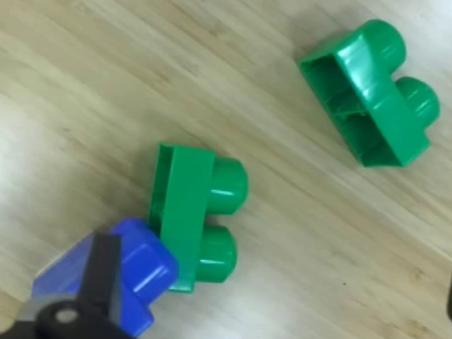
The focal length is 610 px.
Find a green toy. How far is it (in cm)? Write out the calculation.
Position in the image: (384, 110)
Edge pixels: (340, 37), (415, 157)
Size in pixels = sqrt((415 - 340)**2 + (157 - 37)**2) = 142 px
True size ~ 6.4 cm
Depth = focal length * true size / size in pixels = 610 * 6.4 / 142 = 27.5 cm
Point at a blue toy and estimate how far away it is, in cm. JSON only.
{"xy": [150, 265], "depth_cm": 22.4}
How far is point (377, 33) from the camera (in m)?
0.268
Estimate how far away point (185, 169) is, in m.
0.251
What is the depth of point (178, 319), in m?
0.295
